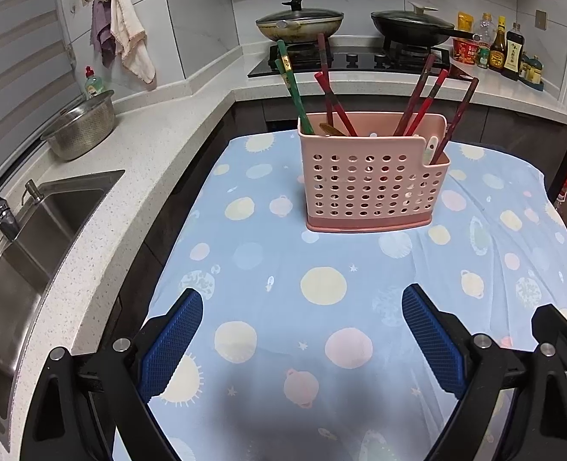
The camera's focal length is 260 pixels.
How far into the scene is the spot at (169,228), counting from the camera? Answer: 44.9 centimetres or so.
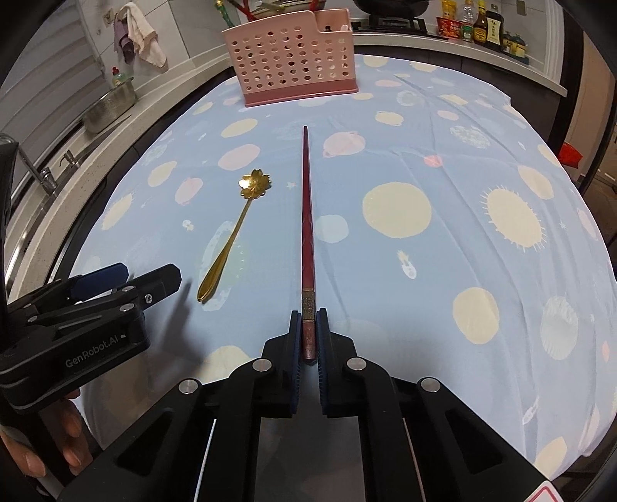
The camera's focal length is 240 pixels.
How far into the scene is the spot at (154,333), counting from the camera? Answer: 14.0 centimetres or so.
